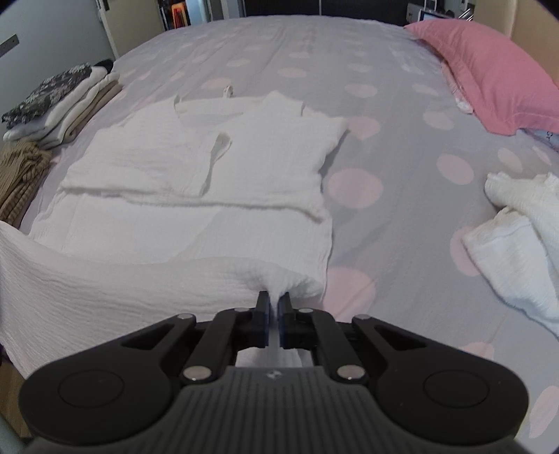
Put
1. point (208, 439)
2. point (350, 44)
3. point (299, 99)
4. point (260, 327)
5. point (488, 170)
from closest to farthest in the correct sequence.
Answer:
point (208, 439)
point (260, 327)
point (488, 170)
point (299, 99)
point (350, 44)

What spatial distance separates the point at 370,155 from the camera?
0.362m

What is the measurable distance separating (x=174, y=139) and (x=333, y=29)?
0.904m

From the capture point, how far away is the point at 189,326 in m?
0.084

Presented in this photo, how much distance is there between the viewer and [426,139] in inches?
15.10

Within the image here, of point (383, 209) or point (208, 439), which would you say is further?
point (383, 209)

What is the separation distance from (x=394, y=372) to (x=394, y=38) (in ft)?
4.007

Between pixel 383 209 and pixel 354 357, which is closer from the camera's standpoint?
pixel 354 357

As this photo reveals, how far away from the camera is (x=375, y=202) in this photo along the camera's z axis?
1.028 feet

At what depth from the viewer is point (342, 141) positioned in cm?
38.3

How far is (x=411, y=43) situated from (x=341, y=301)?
3.663ft

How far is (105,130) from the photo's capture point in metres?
0.432

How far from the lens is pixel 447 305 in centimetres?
23.2

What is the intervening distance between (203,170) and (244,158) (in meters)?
0.064

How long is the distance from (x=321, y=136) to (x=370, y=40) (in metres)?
0.759

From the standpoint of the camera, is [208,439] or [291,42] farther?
[291,42]

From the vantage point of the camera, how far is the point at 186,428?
1.50 inches

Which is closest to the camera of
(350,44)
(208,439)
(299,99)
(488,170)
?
(208,439)

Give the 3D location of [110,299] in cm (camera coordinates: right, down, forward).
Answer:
(-13.0, 5.0, 17.4)

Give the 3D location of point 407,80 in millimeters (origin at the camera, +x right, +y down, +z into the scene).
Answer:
(342, -401, 524)

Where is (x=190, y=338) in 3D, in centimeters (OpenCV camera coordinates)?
(-2.9, 3.5, 8.3)

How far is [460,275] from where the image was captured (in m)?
0.248

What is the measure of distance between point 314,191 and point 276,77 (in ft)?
1.272
